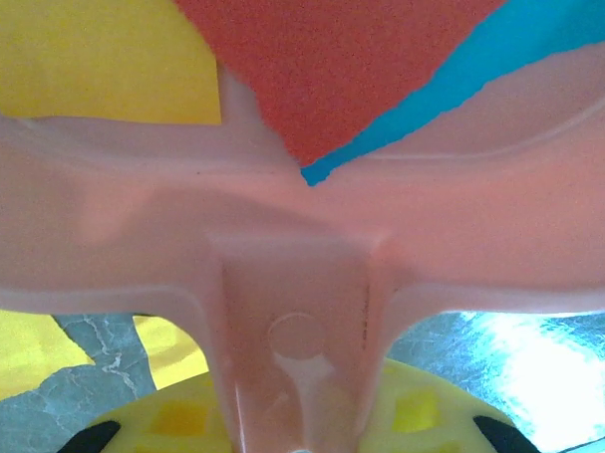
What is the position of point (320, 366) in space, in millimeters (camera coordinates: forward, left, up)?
(67, -3, -24)

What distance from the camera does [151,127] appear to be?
71mm

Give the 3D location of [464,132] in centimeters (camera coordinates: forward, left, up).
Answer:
(7.3, -3.0, 1.7)

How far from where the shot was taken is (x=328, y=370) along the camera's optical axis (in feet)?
0.222

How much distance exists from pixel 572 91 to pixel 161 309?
77 millimetres

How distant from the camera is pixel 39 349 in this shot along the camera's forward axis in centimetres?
12.4

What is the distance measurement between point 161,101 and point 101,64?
1.1 cm

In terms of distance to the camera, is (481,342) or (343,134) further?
(481,342)

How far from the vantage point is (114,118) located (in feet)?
0.228

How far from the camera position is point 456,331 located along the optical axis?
0.132 meters

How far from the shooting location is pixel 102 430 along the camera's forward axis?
0.197ft

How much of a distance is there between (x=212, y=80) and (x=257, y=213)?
2.4cm

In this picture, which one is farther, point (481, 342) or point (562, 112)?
point (481, 342)

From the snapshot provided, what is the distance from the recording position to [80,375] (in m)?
0.137

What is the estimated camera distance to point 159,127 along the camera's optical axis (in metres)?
0.071

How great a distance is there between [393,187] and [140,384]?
0.406ft

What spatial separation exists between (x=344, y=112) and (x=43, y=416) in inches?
6.82

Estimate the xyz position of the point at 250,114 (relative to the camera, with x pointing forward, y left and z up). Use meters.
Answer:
(0.071, 0.009, 0.020)

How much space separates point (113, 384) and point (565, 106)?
15.9 cm

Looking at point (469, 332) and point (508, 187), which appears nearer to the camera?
point (508, 187)

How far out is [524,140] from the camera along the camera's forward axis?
2.88 inches
